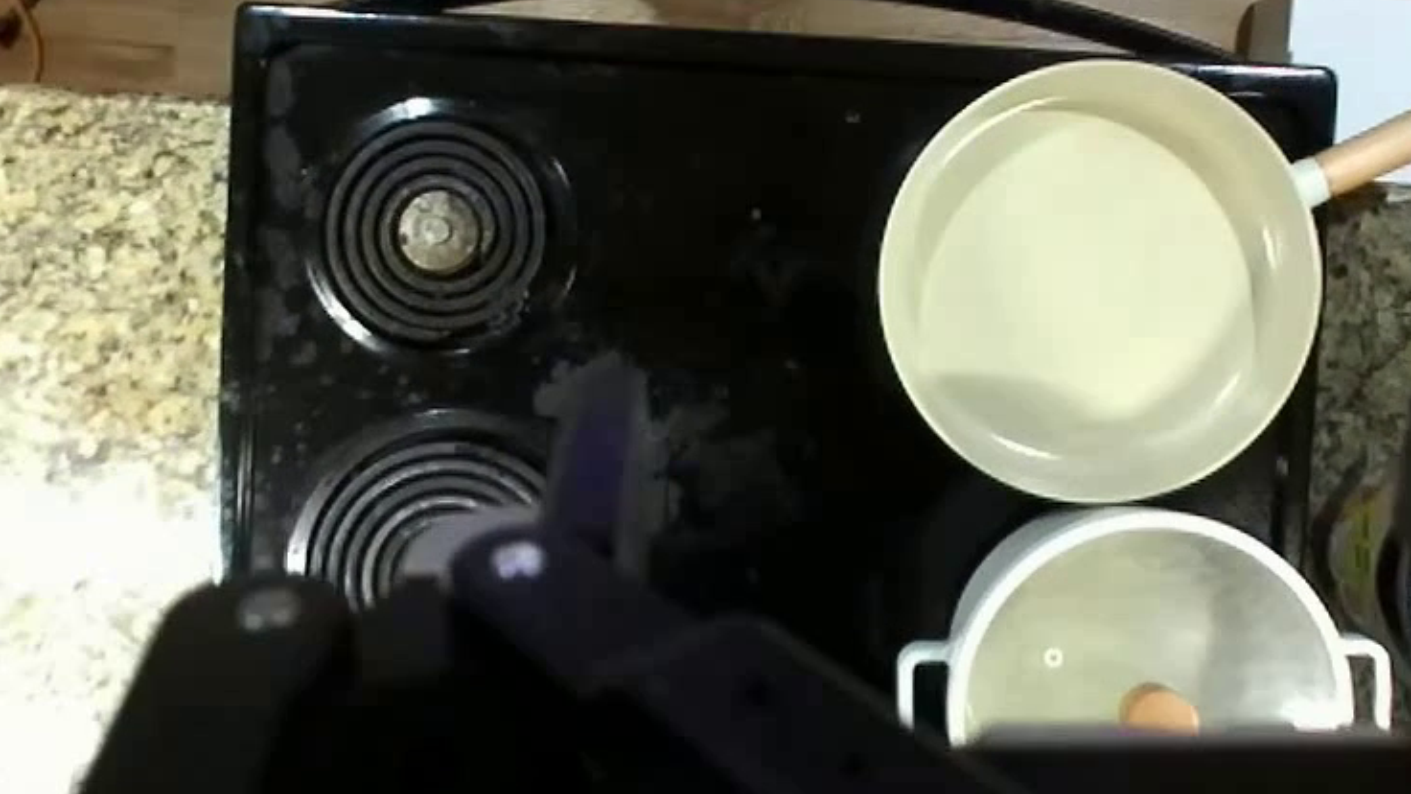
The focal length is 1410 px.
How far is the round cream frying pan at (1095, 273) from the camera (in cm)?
92.5
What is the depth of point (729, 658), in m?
0.096
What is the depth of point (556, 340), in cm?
96.8
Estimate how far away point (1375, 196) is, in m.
1.036
